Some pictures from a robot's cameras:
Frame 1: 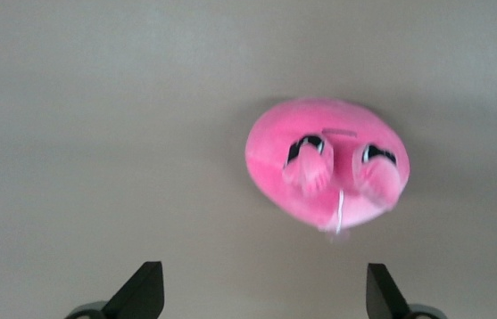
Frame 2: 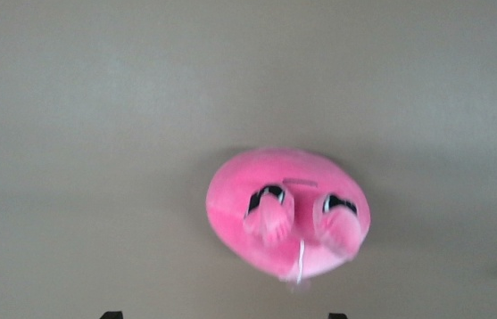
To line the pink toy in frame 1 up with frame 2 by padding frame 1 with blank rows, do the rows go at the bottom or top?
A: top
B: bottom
A
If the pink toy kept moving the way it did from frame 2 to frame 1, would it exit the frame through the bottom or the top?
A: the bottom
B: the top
B
